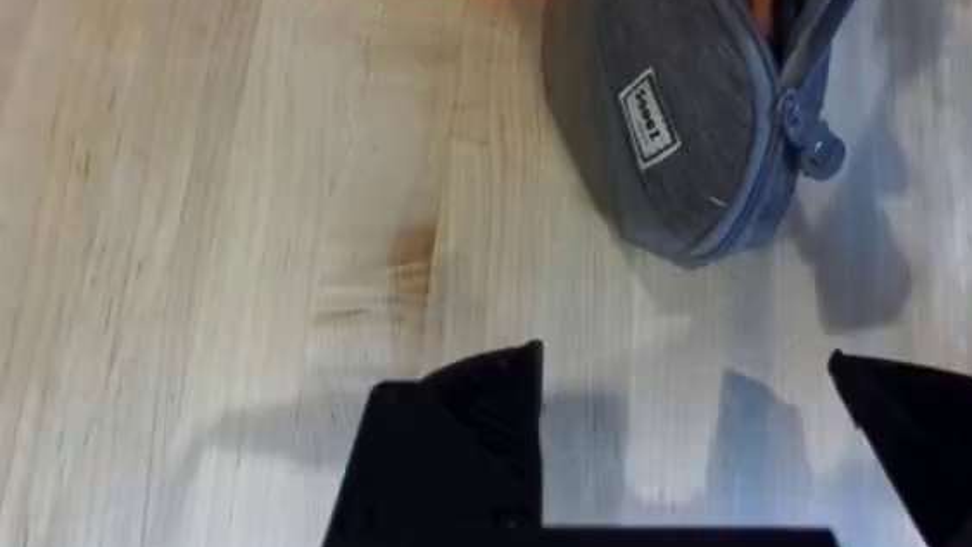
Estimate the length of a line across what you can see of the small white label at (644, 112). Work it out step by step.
Real size ~ 3.7 cm
Opposite edges: (632, 81), (662, 159)
Apparent size = sqrt((662 - 632)**2 + (159 - 81)**2) = 84 px
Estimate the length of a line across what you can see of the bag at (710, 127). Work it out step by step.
Real size ~ 11.9 cm
Opposite edges: (560, 127), (827, 127)
Apparent size = 827 - 560 = 267 px
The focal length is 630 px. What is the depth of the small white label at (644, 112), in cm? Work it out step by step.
Depth = focal length * real size / apparent size = 630 * 3.7 / 84 = 27.8 cm
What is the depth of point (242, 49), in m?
0.285
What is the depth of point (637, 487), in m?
0.272
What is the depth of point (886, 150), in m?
0.322
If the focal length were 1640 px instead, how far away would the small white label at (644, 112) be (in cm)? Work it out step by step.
Depth = focal length * real size / apparent size = 1640 * 3.7 / 84 = 72.2 cm
